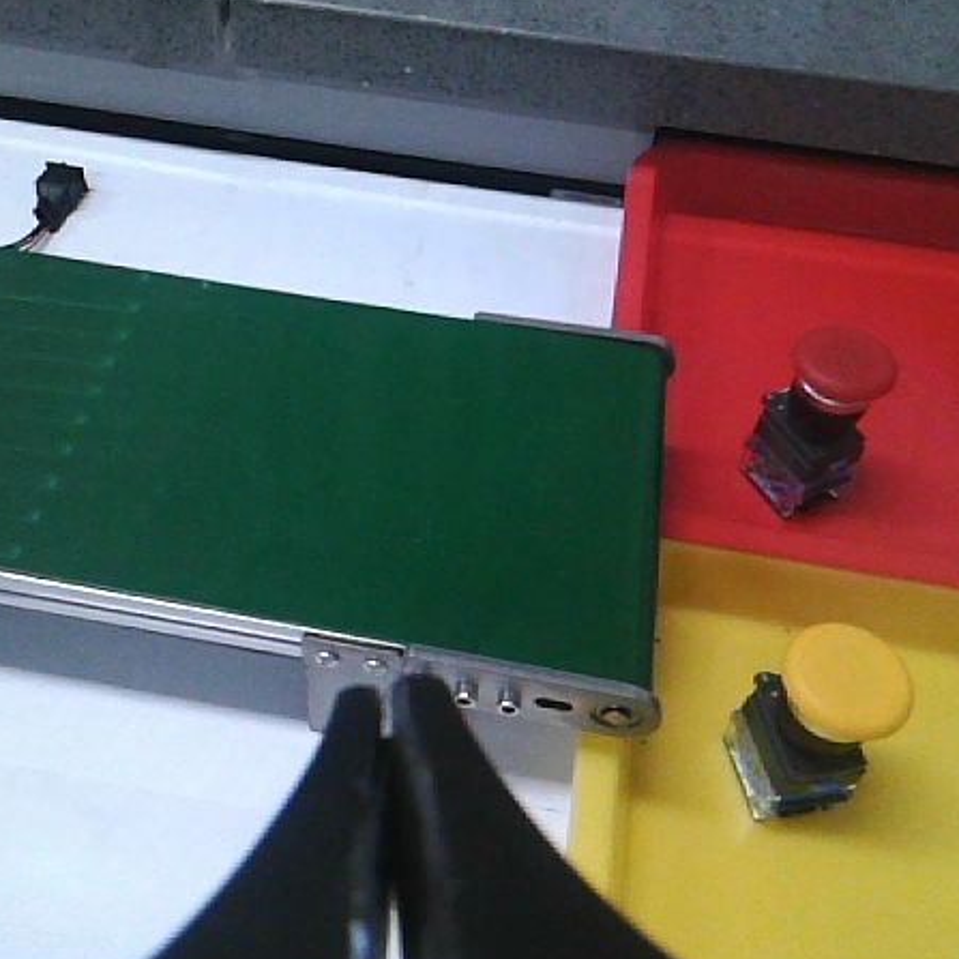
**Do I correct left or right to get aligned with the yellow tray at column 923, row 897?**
right

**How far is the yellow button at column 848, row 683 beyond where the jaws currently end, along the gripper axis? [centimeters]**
18.0 cm

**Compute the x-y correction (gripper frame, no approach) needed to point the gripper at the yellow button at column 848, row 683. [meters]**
0.134 m to the right, 0.099 m down

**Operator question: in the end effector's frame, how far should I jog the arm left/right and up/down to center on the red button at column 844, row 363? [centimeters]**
16.5 cm to the right, 2.8 cm down

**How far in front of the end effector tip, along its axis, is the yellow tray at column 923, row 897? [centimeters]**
18.5 cm

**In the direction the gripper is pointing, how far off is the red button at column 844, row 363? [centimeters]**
28.8 cm

